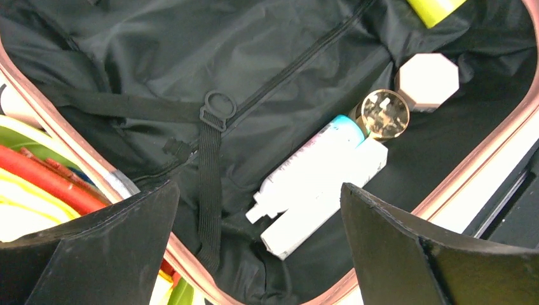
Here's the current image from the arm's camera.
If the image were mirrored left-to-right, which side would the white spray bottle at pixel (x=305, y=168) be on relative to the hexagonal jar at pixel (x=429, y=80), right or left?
right
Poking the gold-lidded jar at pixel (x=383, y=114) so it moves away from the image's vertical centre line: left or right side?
left
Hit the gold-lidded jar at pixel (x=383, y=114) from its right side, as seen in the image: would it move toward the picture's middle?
yes
